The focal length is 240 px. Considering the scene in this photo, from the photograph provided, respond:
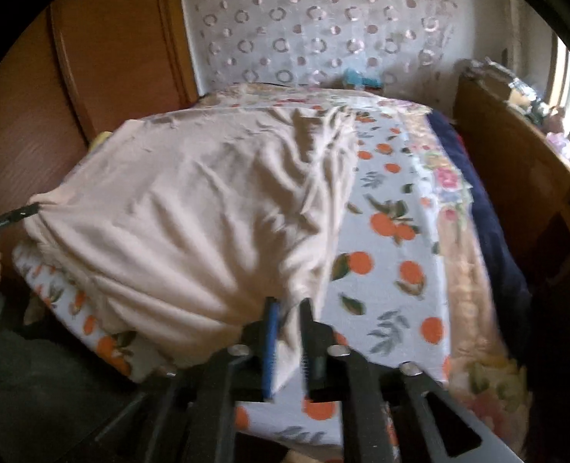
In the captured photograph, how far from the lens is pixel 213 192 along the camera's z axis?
24.1cm

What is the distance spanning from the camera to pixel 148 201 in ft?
0.753

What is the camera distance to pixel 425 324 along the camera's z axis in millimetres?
149

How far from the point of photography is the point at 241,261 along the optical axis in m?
0.182

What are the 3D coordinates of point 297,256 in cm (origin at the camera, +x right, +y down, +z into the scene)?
(0.9, 1.8, 16.5)

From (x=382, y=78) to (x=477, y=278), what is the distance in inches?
72.44

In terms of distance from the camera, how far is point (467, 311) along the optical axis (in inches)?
14.98

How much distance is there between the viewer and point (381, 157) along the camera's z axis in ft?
0.936

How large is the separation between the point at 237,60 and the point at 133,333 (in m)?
2.294

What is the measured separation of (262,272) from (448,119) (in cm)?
221.4

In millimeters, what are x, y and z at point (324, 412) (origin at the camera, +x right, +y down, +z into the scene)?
(26, 119, 120)

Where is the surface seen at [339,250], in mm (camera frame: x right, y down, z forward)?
(46, 16, 196)

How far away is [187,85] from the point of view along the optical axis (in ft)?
3.844

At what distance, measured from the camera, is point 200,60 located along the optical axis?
5.720 feet

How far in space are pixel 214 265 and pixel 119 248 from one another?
0.097m

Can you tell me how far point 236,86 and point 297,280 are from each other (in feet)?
5.008

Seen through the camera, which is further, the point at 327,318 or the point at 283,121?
the point at 283,121

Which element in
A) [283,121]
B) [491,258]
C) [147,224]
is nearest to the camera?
[147,224]

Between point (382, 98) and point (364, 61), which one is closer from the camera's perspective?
point (382, 98)

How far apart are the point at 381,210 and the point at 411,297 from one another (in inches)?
3.71

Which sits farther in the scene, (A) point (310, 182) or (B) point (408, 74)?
(B) point (408, 74)

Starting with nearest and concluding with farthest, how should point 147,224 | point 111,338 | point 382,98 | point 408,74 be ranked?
point 111,338
point 147,224
point 382,98
point 408,74

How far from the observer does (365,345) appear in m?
0.143
